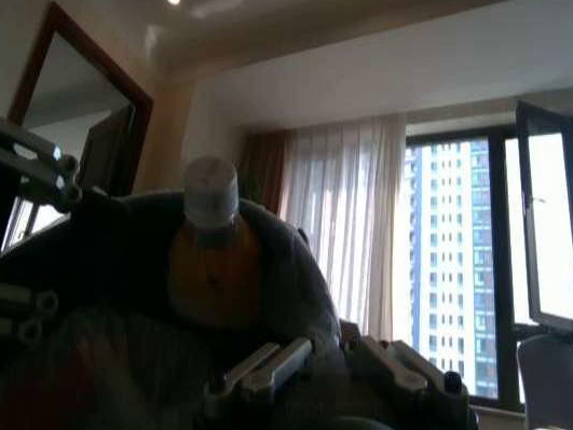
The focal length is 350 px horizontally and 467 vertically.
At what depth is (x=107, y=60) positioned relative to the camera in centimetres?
286.2

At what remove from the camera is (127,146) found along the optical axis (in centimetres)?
310.1

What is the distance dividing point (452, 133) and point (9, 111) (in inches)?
135.29

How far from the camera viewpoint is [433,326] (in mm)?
2843

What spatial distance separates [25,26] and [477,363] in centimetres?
363.0

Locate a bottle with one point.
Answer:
[213,245]

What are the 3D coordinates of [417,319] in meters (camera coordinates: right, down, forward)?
(1.108, 0.664, 2.901)

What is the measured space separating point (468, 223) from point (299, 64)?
177.7 cm

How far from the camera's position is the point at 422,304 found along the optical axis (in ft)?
9.592

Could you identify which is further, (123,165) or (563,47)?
(123,165)

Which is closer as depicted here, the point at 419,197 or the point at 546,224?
the point at 546,224

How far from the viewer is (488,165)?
9.990 ft

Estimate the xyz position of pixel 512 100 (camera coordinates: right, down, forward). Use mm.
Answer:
(1881, -714, 2815)

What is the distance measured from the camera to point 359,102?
3.164 m

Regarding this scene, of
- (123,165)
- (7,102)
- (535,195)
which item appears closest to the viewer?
(7,102)

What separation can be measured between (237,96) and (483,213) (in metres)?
2.341

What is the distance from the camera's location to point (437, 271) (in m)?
2.960

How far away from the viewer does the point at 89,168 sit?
3283mm
